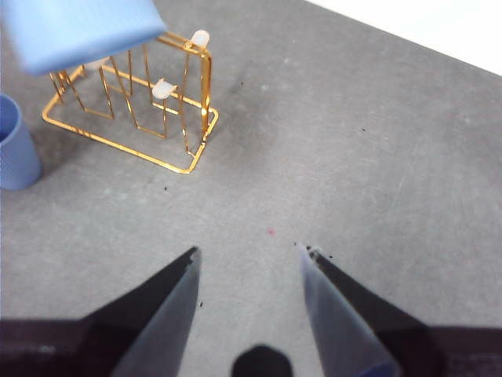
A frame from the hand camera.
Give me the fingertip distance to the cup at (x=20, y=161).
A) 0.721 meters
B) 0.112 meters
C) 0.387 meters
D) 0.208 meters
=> C
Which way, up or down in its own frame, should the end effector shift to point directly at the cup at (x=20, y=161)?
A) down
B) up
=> A
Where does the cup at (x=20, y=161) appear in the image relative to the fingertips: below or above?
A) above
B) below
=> A
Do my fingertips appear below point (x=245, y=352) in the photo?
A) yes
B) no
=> B
